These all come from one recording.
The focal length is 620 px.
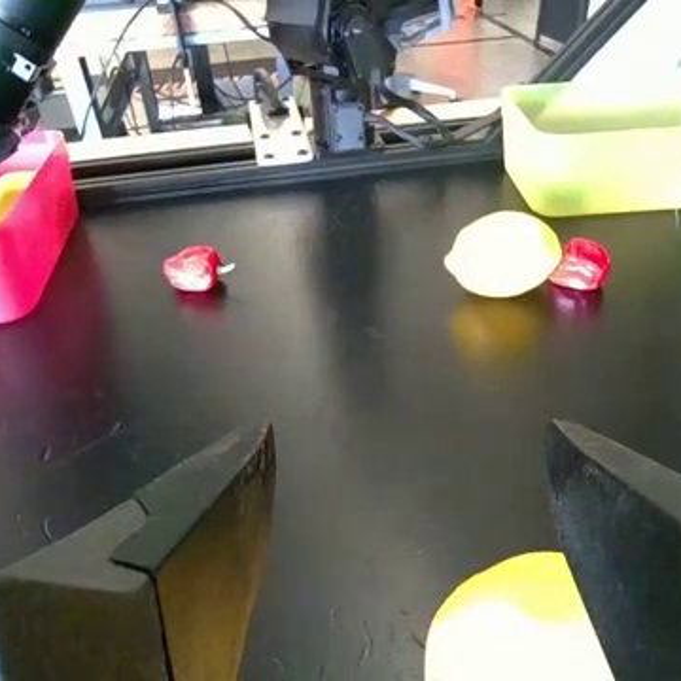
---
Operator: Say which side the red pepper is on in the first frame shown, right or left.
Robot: right
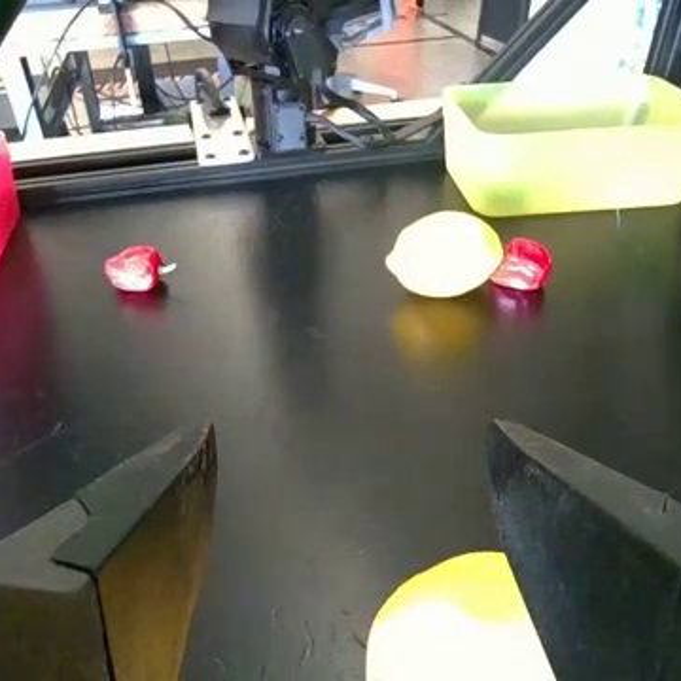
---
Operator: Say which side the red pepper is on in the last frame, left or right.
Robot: right
